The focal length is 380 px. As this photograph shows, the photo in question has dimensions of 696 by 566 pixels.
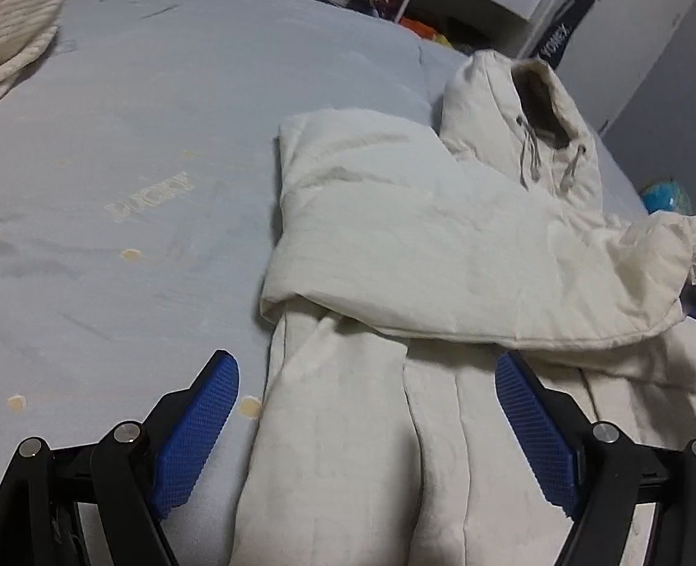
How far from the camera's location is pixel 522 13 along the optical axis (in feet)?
3.81

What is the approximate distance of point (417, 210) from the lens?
0.795 feet

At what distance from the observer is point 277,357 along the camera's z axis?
0.18m

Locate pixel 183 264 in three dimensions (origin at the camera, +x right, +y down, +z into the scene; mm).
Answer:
(-99, -10, 211)

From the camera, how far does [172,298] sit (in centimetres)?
19.6

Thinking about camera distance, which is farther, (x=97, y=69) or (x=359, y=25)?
(x=359, y=25)

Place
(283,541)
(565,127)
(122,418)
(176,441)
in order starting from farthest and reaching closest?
(565,127)
(122,418)
(283,541)
(176,441)

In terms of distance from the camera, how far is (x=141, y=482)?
63 mm

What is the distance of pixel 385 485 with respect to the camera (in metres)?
0.13

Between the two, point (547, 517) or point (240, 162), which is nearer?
point (547, 517)

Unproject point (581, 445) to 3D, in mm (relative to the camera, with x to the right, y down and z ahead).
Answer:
(51, 37, 67)

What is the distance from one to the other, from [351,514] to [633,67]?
8.842 feet

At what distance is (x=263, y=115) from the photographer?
357 mm

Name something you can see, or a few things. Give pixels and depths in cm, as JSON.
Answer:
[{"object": "cream hooded jacket", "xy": [368, 469], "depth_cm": 13.7}, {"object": "pale blue bed sheet", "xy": [122, 132], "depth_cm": 27.3}]

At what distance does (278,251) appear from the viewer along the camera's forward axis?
0.21 meters

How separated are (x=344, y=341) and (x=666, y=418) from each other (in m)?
0.32

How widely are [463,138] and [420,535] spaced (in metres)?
0.40

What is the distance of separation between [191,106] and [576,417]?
0.39m
